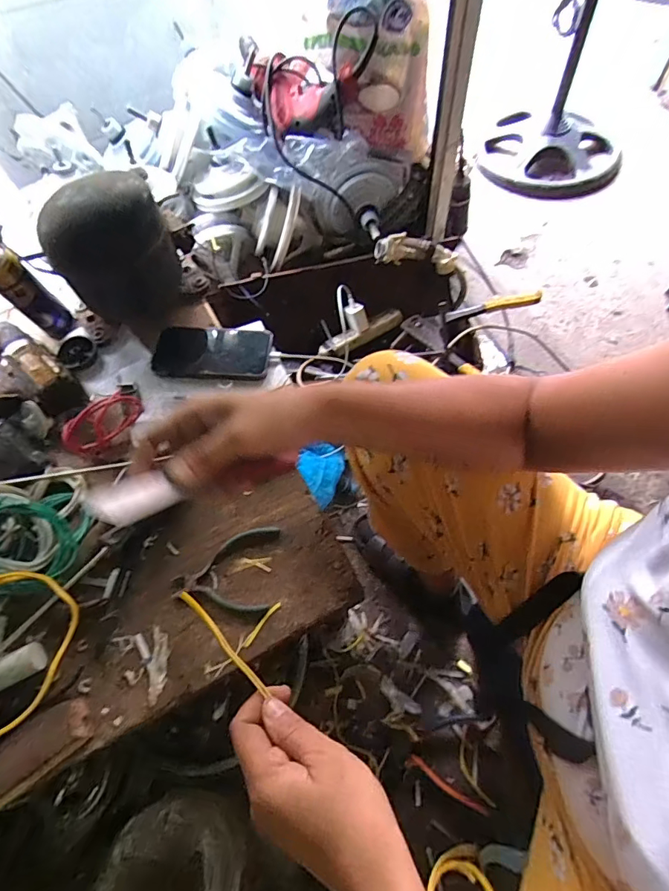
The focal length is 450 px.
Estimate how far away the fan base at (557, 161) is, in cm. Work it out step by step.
Edges: (476, 156), (621, 159)
Physical span parallel to the image plane ≈ 43.4 cm
Span in pixels = sqrt((621 - 476)^2 + (159 - 156)^2) = 145 px
Distance from the camera = focal length * physical span / span in pixels = 450 * 43.4 / 145 = 134.7 cm
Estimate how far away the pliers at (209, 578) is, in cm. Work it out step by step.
Edges: (175, 587), (281, 530)
Physical span parallel to the image plane ≈ 13.5 cm
Span in pixels = sqrt((281 - 175)^2 + (587 - 530)^2) = 120 px
Distance from the camera = focal length * physical span / span in pixels = 450 * 13.5 / 120 = 50.6 cm
